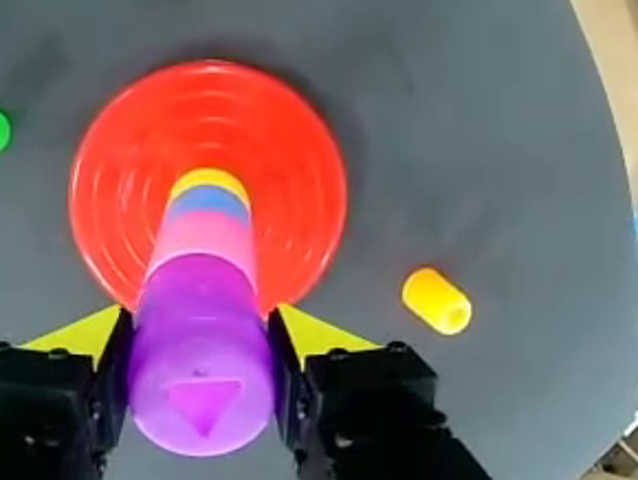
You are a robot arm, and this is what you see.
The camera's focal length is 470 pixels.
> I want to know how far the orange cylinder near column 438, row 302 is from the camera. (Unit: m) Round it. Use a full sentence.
In this image, the depth of the orange cylinder near column 438, row 302 is roughly 0.31 metres.
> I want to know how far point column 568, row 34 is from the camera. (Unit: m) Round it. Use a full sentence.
In this image, the depth of point column 568, row 34 is roughly 0.33 metres.
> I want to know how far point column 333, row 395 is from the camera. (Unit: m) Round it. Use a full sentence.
In this image, the depth of point column 333, row 395 is roughly 0.08 metres.
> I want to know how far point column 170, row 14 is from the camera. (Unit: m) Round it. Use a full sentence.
In this image, the depth of point column 170, row 14 is roughly 0.25 metres.
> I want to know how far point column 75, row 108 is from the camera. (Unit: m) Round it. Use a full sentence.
In this image, the depth of point column 75, row 108 is roughly 0.25 metres.
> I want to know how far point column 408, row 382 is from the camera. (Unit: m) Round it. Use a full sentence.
In this image, the depth of point column 408, row 382 is roughly 0.09 metres.
